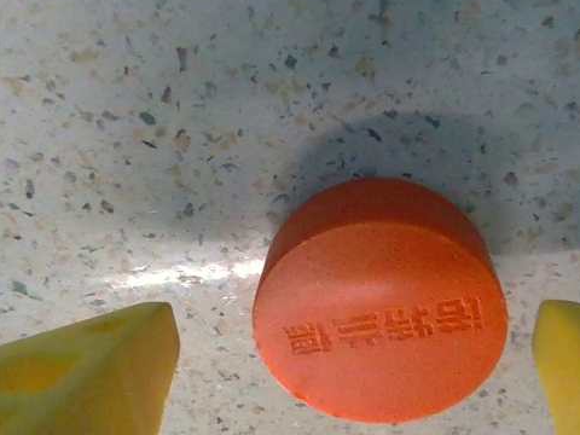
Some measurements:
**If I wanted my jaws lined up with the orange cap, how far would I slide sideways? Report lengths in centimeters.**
right by 0.5 cm

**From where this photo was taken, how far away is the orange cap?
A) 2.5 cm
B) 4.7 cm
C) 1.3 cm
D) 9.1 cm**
D) 9.1 cm

